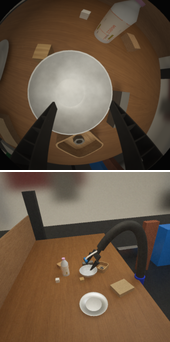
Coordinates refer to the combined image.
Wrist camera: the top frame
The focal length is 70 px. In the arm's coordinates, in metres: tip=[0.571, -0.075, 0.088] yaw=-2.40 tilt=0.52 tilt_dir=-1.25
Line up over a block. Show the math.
Block: pixel (121, 101)
Going straight down, the gripper lands at: (76, 96)
Offset right in the image: about 0.117 m
Offset up in the image: about -0.019 m
Image right, in the arm's axes = (cos(yaw), sin(yaw)) = (cos(-2.40), sin(-2.40)) = (-0.737, -0.675)
Image up, in the arm's axes = (-sin(yaw), cos(yaw)) = (0.675, -0.737)
Move = offset right * image right + offset up * image up = 0.117 * (-0.737, -0.675) + (-0.019) * (0.675, -0.737) = (-0.099, -0.065) m
Target = tip + move = (0.571, -0.075) + (-0.099, -0.065) = (0.472, -0.140) m
Distance to move = sqrt((-0.099)^2 + (-0.065)^2) = 0.118 m
Lined up already (within 0.02 m)? 0.118 >= 0.02, so no
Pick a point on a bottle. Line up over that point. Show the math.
Bottle: pixel (116, 24)
Going straight down, the gripper lands at: (76, 96)
Offset right in the image: about 0.081 m
Offset up in the image: about 0.176 m
Image right, in the arm's axes = (cos(yaw), sin(yaw)) = (cos(-2.40), sin(-2.40)) = (-0.737, -0.675)
Image up, in the arm's axes = (-sin(yaw), cos(yaw)) = (0.675, -0.737)
Move = offset right * image right + offset up * image up = 0.081 * (-0.737, -0.675) + 0.176 * (0.675, -0.737) = (0.059, -0.184) m
Target = tip + move = (0.571, -0.075) + (0.059, -0.184) = (0.630, -0.259) m
Distance to move = sqrt(0.059^2 + (-0.184)^2) = 0.193 m
Lined up already (within 0.02 m)? 0.193 >= 0.02, so no
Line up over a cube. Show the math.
Cube: pixel (42, 51)
Going straight down, the gripper lands at: (76, 96)
Offset right in the image: about -0.080 m
Offset up in the image: about 0.104 m
Image right, in the arm's axes = (cos(yaw), sin(yaw)) = (cos(-2.40), sin(-2.40)) = (-0.737, -0.675)
Image up, in the arm's axes = (-sin(yaw), cos(yaw)) = (0.675, -0.737)
Move = offset right * image right + offset up * image up = -0.080 * (-0.737, -0.675) + 0.104 * (0.675, -0.737) = (0.129, -0.023) m
Target = tip + move = (0.571, -0.075) + (0.129, -0.023) = (0.700, -0.098) m
Distance to move = sqrt(0.129^2 + (-0.023)^2) = 0.131 m
Lined up already (within 0.02 m)? 0.131 >= 0.02, so no
